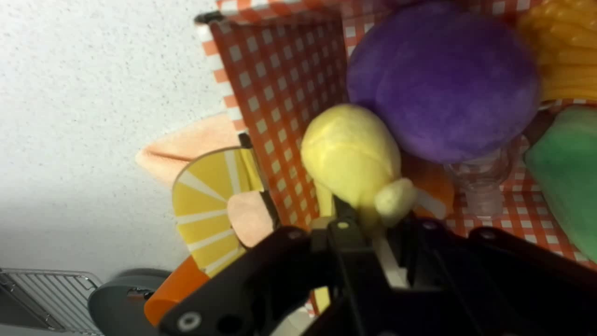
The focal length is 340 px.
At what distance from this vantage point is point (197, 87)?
0.25 metres

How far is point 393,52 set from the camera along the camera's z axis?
13.2 centimetres

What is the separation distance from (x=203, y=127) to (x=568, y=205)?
0.24m

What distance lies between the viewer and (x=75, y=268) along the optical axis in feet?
1.57

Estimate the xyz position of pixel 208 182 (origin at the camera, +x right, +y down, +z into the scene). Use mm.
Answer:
(-38, 6, 142)

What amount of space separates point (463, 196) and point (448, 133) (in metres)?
0.12

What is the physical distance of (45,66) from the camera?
280 mm

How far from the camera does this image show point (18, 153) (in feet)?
1.17

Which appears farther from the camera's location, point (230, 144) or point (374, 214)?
point (230, 144)

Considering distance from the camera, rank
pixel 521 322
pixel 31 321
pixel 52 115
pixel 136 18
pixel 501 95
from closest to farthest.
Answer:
pixel 521 322, pixel 501 95, pixel 136 18, pixel 52 115, pixel 31 321

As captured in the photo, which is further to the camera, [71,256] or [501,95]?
[71,256]

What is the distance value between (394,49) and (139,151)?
0.761 feet

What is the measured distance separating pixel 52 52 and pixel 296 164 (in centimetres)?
23.8

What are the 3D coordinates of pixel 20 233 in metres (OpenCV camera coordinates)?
(-0.374, 0.086, 0.459)

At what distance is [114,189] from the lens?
35.2cm

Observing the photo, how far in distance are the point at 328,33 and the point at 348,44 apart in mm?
22

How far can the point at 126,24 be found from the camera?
0.24m

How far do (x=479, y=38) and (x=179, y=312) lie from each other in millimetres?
129

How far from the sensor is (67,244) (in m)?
0.44

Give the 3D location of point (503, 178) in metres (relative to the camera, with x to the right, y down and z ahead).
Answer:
(0.127, 0.006, 0.213)

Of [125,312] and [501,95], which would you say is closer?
[501,95]

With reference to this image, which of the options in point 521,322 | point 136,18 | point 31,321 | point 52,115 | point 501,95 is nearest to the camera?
point 521,322

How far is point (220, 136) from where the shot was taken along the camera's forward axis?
265mm
